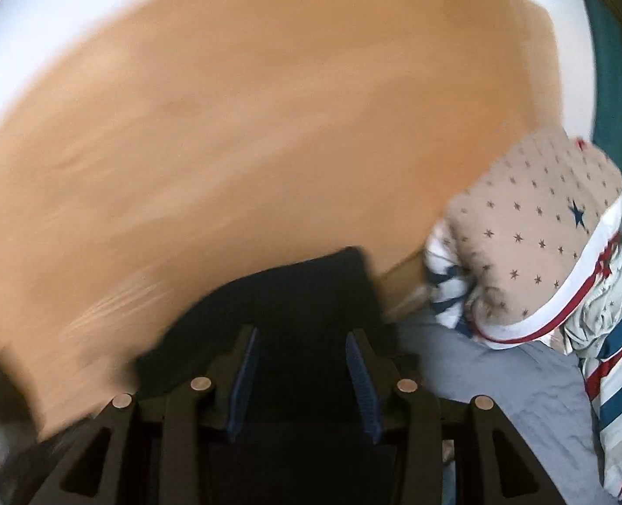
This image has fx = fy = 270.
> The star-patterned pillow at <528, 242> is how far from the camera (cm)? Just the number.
19.5
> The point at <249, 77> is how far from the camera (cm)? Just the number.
11.6
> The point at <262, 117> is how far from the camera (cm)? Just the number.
13.2
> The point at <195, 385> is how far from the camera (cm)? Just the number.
7.5
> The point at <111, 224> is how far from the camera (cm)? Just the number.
12.2
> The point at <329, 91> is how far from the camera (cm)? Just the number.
13.9
